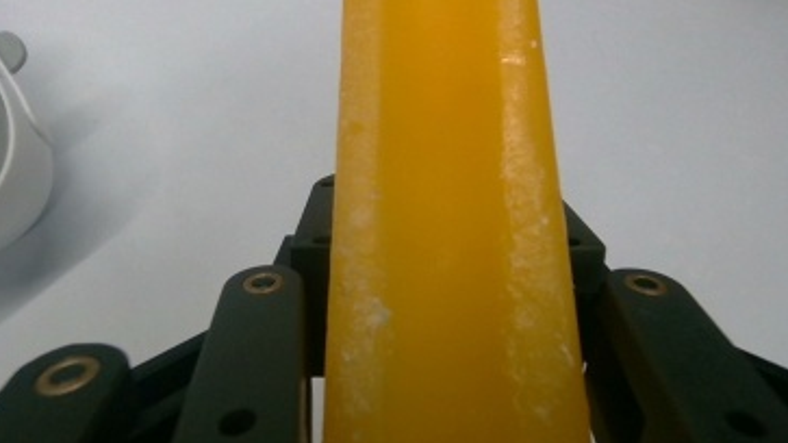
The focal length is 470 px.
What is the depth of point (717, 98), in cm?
27.2
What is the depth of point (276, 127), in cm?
23.6
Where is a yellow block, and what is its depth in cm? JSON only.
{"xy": [456, 396], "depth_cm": 6.6}
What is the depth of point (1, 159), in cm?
16.3
